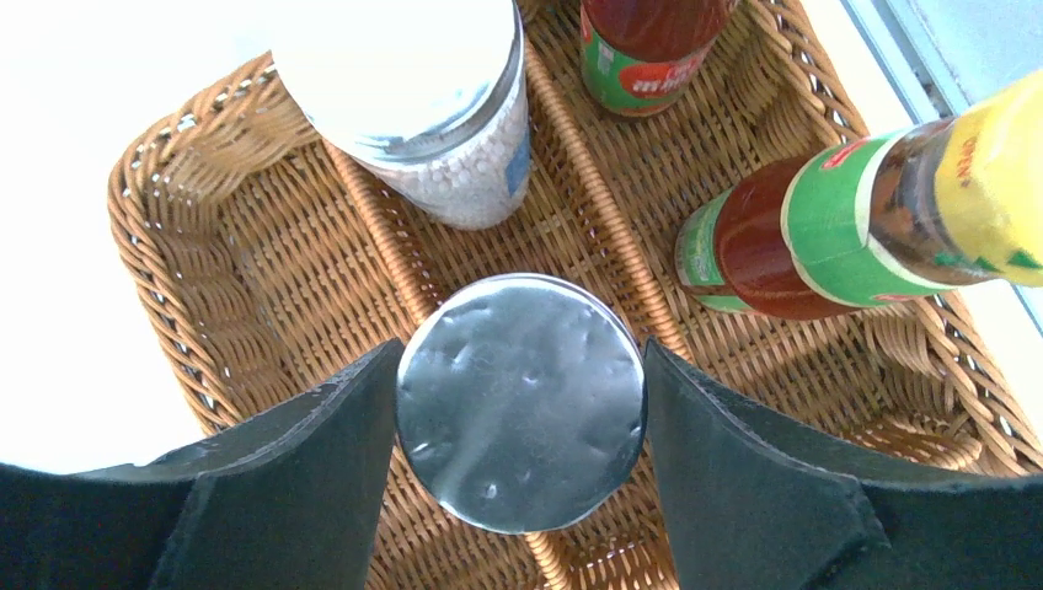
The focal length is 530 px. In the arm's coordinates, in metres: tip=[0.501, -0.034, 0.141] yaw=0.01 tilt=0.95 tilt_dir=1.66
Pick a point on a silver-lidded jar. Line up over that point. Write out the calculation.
Silver-lidded jar: at (519, 405)
Spot straight below the gripper: (519, 355)
Gap right in the image ≈ 0.004 m
Gap up in the image ≈ -0.009 m
Image right, in the arm's axes = (cos(yaw), sin(yaw)) = (cos(0.01), sin(0.01)) = (1.000, 0.010)
Image up, in the arm's axes = (-sin(yaw), cos(yaw)) = (-0.010, 1.000)
Move = gap right * image right + gap up * image up = 0.004 * (1.000, 0.010) + (-0.009) * (-0.010, 1.000) = (0.004, -0.009) m
Goal = tip + move = (0.501, -0.034) + (0.004, -0.009) = (0.505, -0.043) m
Distance to move = sqrt(0.004^2 + (-0.009)^2) = 0.010 m
Already lined up (within 0.02 m)? 0.010 < 0.02, so yes
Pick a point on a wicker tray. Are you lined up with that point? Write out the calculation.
Wicker tray: at (292, 267)
Spot straight below the gripper: (519, 355)
Gap right in the image ≈ -0.131 m
Gap up in the image ≈ 0.036 m
Image right, in the arm's axes = (cos(yaw), sin(yaw)) = (cos(0.01), sin(0.01)) = (1.000, 0.010)
Image up, in the arm's axes = (-sin(yaw), cos(yaw)) = (-0.010, 1.000)
Move = gap right * image right + gap up * image up = -0.131 * (1.000, 0.010) + 0.036 * (-0.010, 1.000) = (-0.131, 0.035) m
Goal = tip + move = (0.501, -0.034) + (-0.131, 0.035) = (0.370, 0.001) m
Distance to move = sqrt((-0.131)^2 + 0.035^2) = 0.136 m
Lined up (within 0.02 m)? 0.136 >= 0.02, so no
